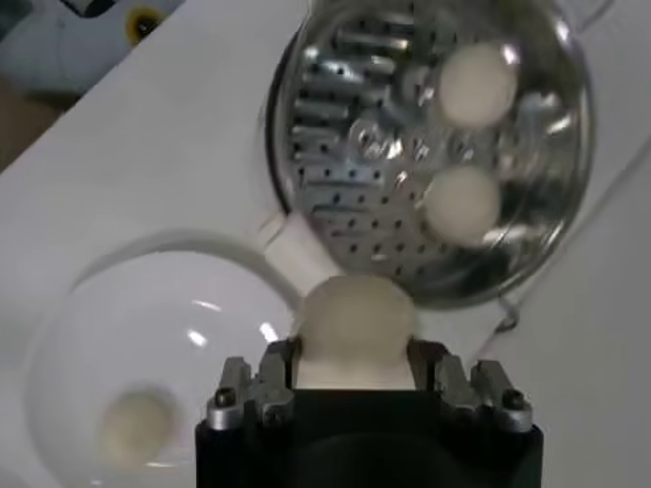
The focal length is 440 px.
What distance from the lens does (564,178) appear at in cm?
40.9

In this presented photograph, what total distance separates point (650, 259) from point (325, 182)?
622 mm

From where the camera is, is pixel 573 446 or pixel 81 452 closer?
pixel 81 452

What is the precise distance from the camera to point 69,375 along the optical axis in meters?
0.485

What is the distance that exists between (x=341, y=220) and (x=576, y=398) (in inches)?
21.44

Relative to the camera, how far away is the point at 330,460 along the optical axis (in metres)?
0.125

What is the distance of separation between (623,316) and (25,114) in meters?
1.372

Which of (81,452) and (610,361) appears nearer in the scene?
(81,452)

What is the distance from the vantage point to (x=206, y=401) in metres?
0.535

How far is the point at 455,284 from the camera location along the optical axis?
40.5 cm

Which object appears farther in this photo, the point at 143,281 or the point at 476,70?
the point at 143,281

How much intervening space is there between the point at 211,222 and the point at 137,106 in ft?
0.496

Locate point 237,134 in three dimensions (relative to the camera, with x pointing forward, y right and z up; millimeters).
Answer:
(520, -104, 130)

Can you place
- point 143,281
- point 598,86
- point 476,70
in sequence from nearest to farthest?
1. point 476,70
2. point 143,281
3. point 598,86

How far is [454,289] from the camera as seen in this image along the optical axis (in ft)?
1.298

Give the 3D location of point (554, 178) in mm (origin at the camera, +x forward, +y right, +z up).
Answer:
(420, 225, 64)

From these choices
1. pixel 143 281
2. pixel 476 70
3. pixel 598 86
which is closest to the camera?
pixel 476 70

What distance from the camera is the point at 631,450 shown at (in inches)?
28.57

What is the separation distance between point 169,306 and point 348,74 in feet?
1.066

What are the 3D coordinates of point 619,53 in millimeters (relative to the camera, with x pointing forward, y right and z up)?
(666, 461, 297)

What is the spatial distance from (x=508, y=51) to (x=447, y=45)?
66mm

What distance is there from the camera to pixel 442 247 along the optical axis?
44.2cm

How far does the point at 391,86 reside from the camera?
411mm
